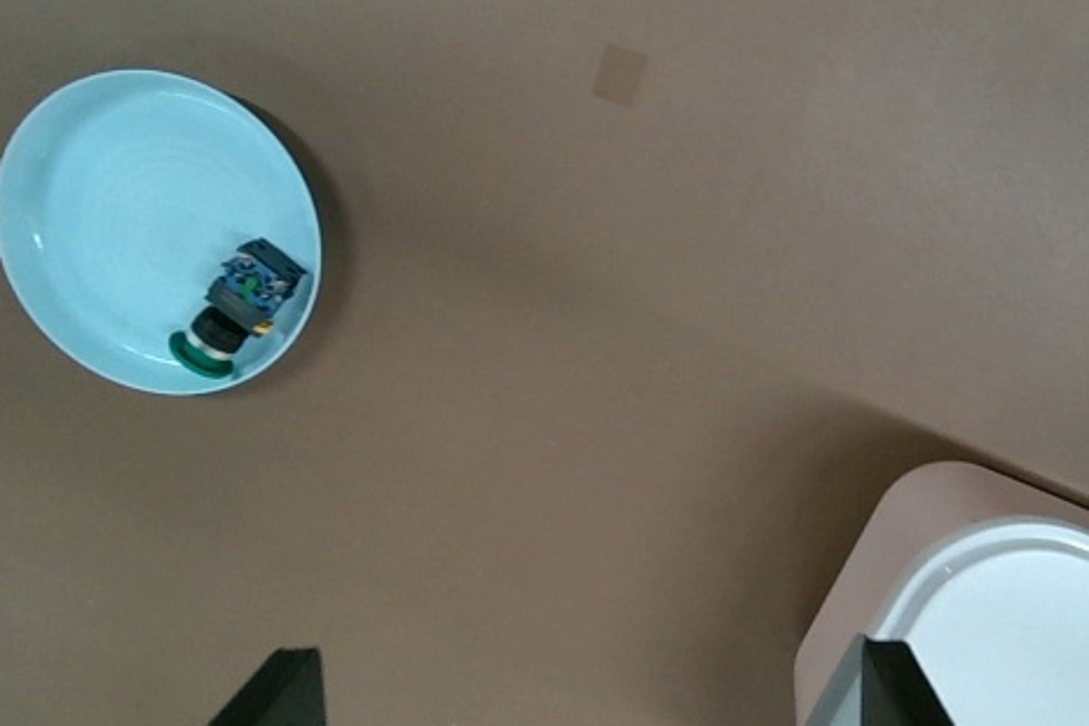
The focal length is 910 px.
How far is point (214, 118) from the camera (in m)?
0.505
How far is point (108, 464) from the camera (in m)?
0.562
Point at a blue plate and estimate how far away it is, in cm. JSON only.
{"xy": [137, 176], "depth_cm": 51.5}
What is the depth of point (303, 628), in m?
0.586
